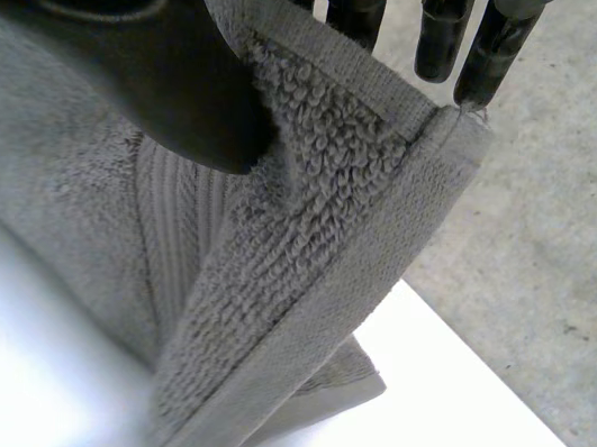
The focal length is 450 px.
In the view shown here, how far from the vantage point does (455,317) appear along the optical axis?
60.6 centimetres

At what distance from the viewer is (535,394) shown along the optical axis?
55.2 cm

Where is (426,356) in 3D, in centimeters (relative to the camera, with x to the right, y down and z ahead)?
(14.7, 15.3, 51.4)

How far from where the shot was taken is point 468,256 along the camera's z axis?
23.68 inches

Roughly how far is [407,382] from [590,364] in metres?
0.241

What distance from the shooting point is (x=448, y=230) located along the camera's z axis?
0.617m

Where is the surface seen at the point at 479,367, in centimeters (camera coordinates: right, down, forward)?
(22.7, 18.1, 56.1)

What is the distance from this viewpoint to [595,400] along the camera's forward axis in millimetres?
520

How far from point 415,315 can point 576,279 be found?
0.196m

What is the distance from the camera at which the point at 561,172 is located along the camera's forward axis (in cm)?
54.4

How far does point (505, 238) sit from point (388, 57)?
12.67 inches

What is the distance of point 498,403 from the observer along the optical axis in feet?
1.705

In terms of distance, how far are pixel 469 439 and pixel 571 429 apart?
0.179 m

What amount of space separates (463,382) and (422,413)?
0.107 m

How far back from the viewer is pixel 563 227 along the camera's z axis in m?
0.542

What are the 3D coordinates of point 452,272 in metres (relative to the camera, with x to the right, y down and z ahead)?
(0.212, 0.067, 0.612)

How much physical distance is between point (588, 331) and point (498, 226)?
15.9cm

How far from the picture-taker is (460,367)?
536mm
